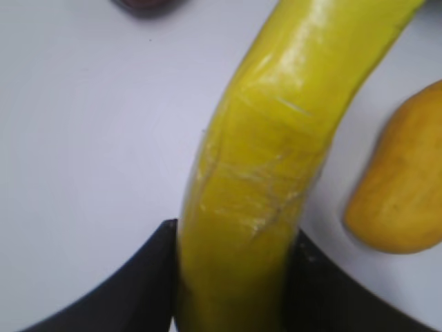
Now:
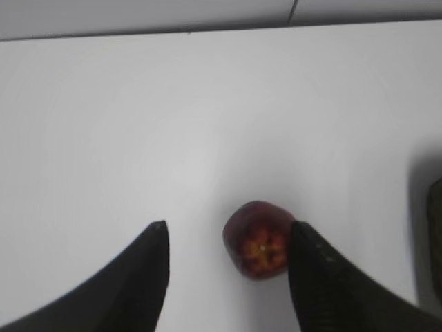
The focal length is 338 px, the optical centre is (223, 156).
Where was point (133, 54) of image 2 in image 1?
out of view
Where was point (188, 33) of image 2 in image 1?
out of view
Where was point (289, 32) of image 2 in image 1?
out of view
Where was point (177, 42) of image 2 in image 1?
out of view
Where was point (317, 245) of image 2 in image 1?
on the gripper
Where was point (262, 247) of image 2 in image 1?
out of view
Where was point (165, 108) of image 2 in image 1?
out of view
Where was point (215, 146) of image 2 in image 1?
out of view
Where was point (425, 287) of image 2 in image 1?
out of view
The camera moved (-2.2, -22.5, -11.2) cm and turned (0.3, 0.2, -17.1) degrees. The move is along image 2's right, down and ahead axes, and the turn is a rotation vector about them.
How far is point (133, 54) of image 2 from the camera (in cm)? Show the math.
In image 1: out of view, so can't triangulate
Depth by eye: about 38.4 cm
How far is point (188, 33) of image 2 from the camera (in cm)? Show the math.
In image 1: out of view, so can't triangulate
Depth by eye: about 38.9 cm
